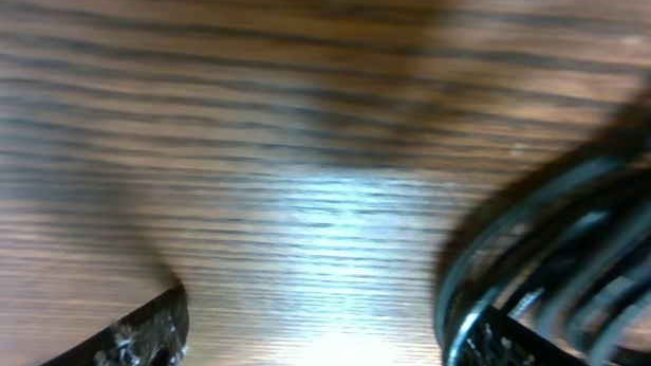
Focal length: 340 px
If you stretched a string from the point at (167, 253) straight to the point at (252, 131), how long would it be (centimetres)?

approximately 4.4 centimetres

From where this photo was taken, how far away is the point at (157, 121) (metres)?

approximately 0.059 metres

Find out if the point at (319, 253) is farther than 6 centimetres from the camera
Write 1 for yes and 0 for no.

1

